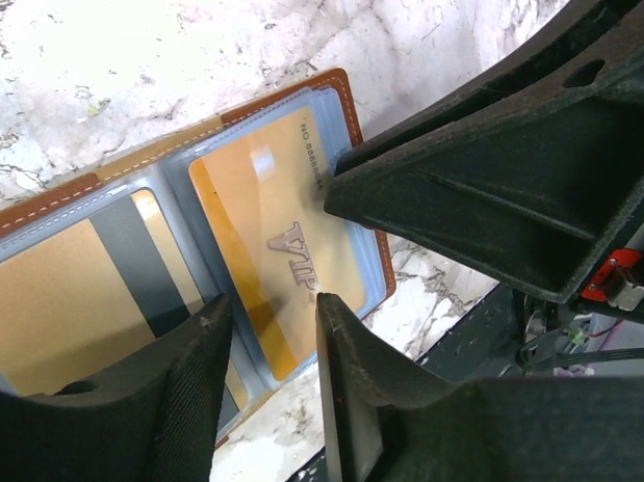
(1) In this image, is pixel 589,37 over 21 cm away from the camera? Write 1 for yes and 0 for no.
Solution: 0
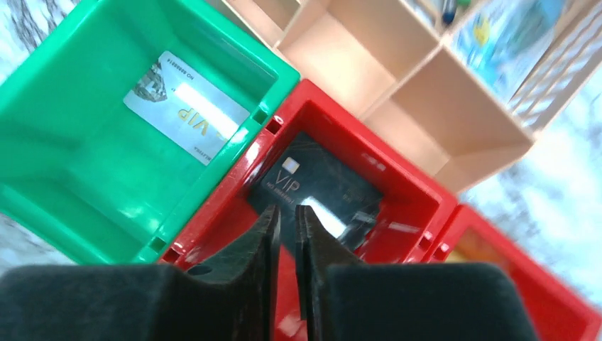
(2) In this image, is pixel 447,199 over 8.2 cm away from the camera? Write 1 for yes and 0 for no.
Solution: 1
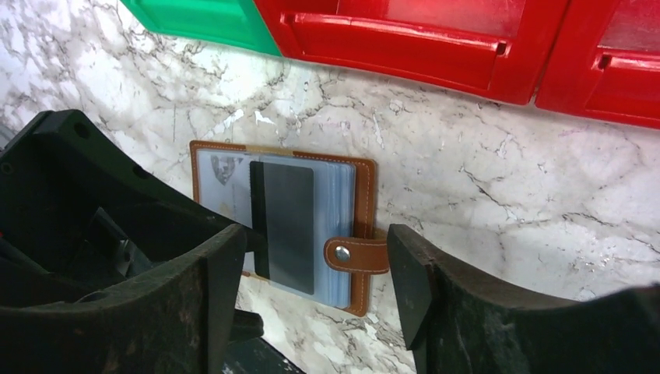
(3) In this image, is pixel 379,48 over 7 cm away from the camera? Write 1 for yes and 0 for no.
Solution: 1
